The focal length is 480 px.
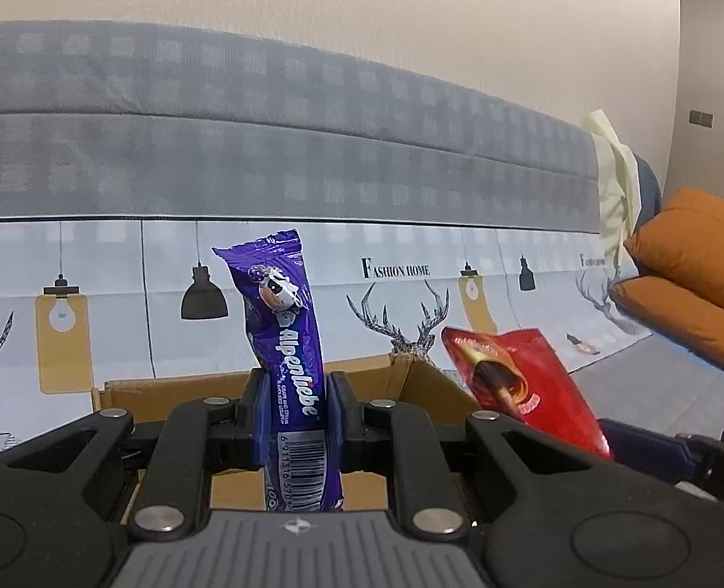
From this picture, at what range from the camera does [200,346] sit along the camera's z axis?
0.513 meters

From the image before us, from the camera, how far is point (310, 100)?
614 millimetres

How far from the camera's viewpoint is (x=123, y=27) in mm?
465

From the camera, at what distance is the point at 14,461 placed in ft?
0.209

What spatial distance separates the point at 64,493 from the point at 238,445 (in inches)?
1.59

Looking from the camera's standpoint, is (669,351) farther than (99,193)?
Yes

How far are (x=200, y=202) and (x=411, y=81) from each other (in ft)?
1.324

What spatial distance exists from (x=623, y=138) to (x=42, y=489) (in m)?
1.699

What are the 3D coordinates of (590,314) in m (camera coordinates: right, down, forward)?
(0.517, 0.051, 0.975)

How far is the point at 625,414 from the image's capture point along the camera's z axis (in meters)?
0.629

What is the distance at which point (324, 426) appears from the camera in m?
0.138

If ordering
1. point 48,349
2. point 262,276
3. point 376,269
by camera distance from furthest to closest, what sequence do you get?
1. point 376,269
2. point 48,349
3. point 262,276

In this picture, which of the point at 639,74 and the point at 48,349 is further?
the point at 639,74

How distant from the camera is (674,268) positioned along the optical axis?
1074mm

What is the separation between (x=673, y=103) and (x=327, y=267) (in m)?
1.861

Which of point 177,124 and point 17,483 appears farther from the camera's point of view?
point 177,124

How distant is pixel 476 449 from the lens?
0.091m

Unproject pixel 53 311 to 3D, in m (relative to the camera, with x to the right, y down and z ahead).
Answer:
(-0.328, 0.023, 0.428)

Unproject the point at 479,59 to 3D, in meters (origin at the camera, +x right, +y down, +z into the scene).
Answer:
(0.274, -0.511, 0.934)

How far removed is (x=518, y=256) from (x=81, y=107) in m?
0.770

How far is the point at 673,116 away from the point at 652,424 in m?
1.653

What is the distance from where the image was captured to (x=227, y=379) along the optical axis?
0.340 m

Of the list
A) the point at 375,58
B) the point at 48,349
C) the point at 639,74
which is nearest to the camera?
the point at 48,349
